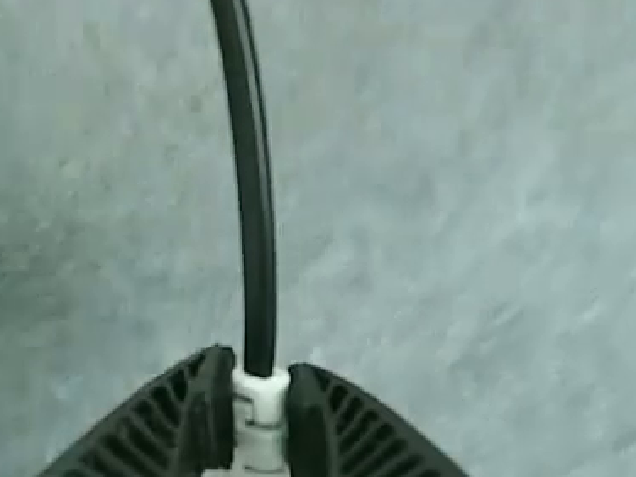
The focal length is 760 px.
How far does the carpet @ <572, 87> lie from the point of view of this shot?

The carpet @ <572, 87> appears at a camera distance of 0.251 m.

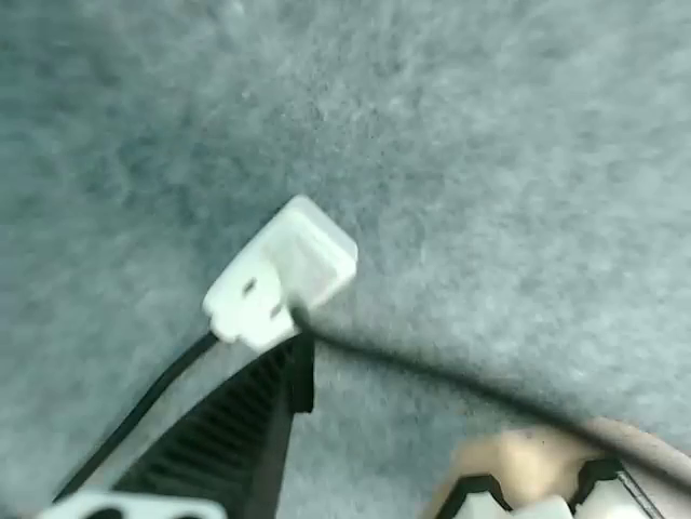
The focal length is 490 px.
How far does the spot at pixel <648, 301> lie from the point of view of this shot?

The spot at pixel <648, 301> appears at a camera distance of 0.176 m.

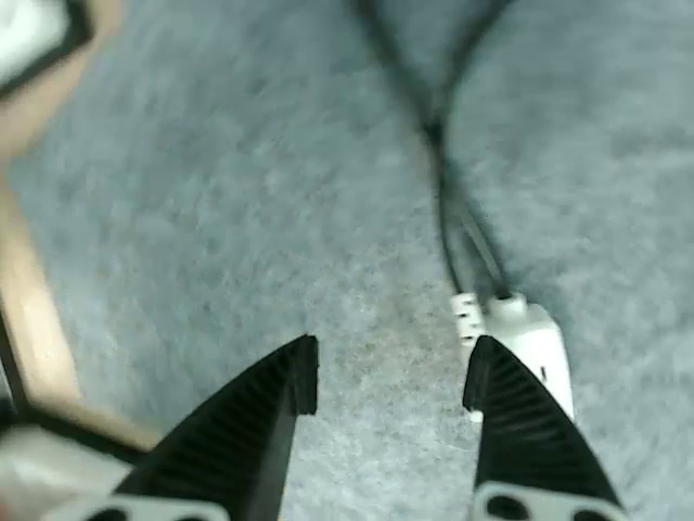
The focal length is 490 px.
How far does the spot at pixel <363, 176> lie from the point of view of this shot?

The spot at pixel <363, 176> appears at a camera distance of 0.158 m.

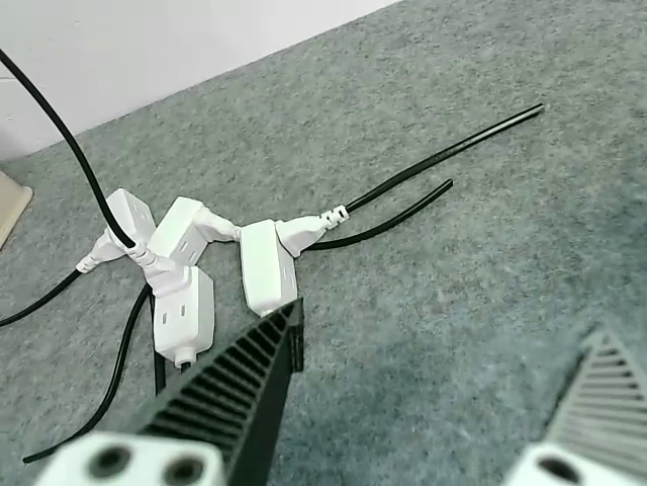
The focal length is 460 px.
How far does the socket blocks @ <269, 268> lie from the point of view of this shot?

The socket blocks @ <269, 268> appears at a camera distance of 0.230 m.

